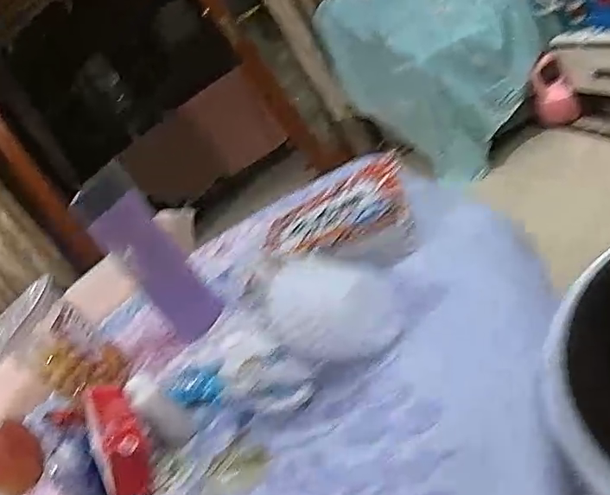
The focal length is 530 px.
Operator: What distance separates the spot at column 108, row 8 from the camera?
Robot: ~126.5 inches
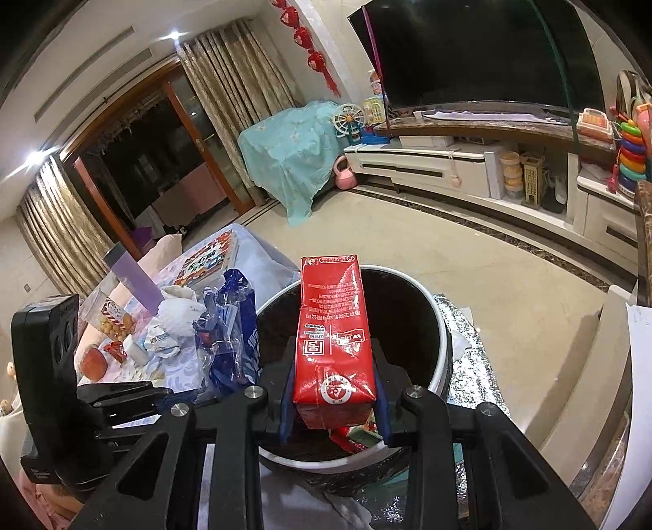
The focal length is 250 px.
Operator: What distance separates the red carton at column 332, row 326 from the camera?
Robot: ~4.2 inches
